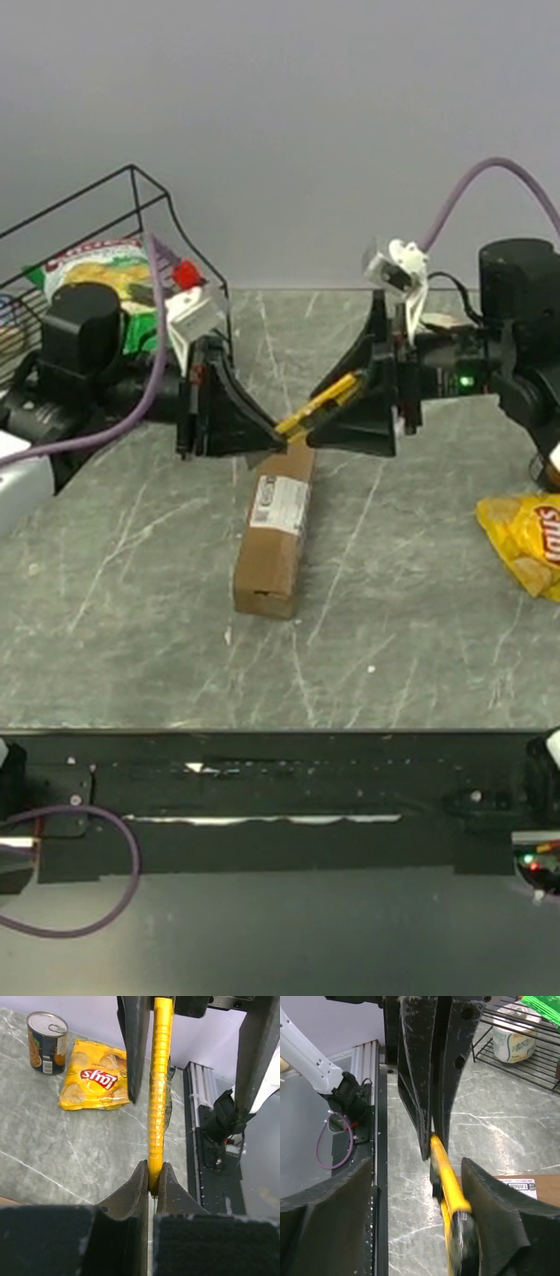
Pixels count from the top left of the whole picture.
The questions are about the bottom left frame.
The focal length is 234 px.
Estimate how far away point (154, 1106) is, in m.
0.12
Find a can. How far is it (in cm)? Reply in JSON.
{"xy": [47, 1034], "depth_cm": 44.5}
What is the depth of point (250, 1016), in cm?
13.9
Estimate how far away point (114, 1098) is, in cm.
51.1
